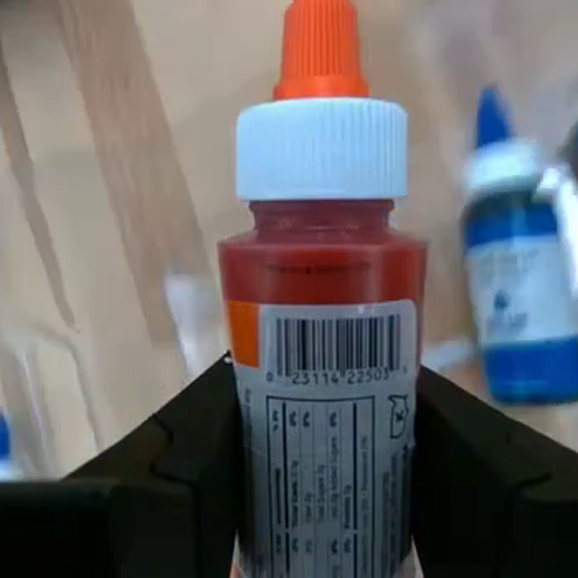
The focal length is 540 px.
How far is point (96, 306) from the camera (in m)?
0.30
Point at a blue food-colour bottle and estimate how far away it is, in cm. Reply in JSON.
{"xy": [527, 322], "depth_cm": 18.8}
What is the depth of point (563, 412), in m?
0.22
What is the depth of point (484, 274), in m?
0.20
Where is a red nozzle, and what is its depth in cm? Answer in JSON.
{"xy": [322, 60], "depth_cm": 8.0}
